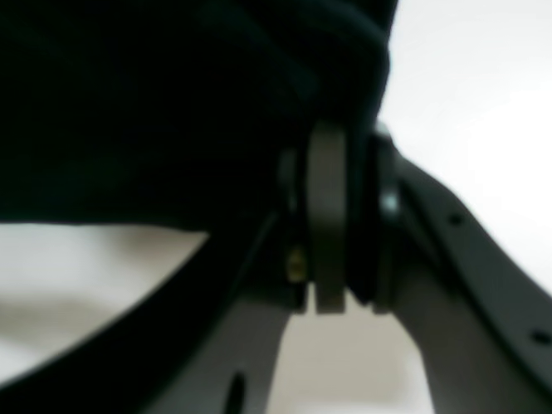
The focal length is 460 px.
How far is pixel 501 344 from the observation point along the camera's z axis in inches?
2.12

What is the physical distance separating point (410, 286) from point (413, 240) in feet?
0.037

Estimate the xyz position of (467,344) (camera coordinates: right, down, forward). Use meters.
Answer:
(0.028, 0.020, 0.064)

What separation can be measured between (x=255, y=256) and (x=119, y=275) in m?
0.084

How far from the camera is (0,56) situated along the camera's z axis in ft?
0.455

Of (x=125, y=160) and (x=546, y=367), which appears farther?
(x=125, y=160)

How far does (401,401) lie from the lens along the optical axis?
5.31 inches

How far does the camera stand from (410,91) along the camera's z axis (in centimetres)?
11.8

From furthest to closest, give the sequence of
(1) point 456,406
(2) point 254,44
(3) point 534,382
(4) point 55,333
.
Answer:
(4) point 55,333 → (2) point 254,44 → (1) point 456,406 → (3) point 534,382

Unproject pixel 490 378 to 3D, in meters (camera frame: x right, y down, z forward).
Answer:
(0.028, 0.023, 0.058)

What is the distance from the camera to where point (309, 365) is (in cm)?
14.0

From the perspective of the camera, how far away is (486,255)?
0.069m

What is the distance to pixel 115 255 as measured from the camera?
147 millimetres

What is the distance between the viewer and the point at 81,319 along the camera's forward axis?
0.158 meters

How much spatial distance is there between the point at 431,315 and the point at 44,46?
4.90 inches

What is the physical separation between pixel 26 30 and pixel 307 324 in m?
0.115

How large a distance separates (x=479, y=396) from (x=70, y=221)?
121mm

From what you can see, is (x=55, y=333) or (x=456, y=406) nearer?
(x=456, y=406)

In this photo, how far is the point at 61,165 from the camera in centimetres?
14.0

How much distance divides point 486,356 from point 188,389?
1.49 inches

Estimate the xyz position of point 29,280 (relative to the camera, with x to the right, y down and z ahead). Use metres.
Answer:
(-0.076, 0.023, 0.160)

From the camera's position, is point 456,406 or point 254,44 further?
point 254,44

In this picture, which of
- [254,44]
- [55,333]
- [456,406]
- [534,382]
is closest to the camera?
[534,382]
